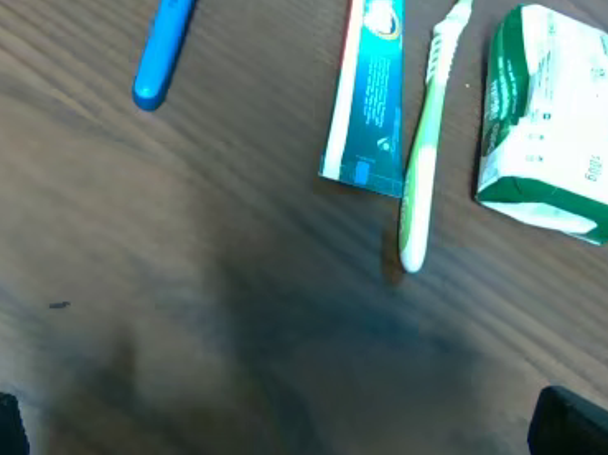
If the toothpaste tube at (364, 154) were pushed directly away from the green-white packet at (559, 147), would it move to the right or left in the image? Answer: left
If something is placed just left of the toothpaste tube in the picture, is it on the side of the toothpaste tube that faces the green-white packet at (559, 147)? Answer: no
